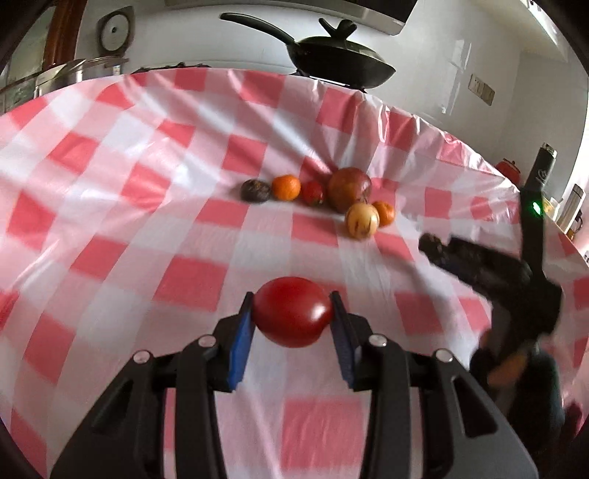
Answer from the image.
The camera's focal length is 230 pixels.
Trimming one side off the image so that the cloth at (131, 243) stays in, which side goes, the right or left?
Right.
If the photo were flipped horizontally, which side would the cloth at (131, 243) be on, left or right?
Right.
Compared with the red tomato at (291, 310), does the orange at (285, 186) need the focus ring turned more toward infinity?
Yes.
